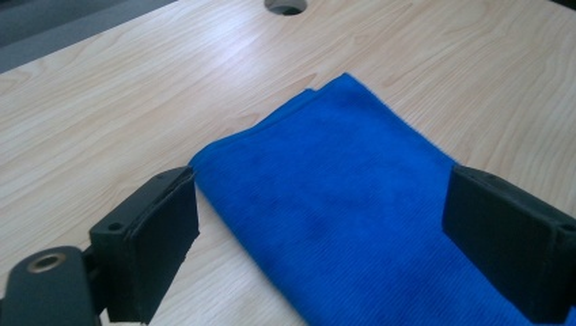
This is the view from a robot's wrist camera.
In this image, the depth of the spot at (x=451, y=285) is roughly 0.171 meters.
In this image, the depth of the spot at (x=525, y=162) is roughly 0.229 meters.
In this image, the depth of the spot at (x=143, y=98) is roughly 0.249 meters.
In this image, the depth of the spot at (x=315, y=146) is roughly 0.226 meters.
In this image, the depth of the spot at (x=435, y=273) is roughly 0.175 meters.
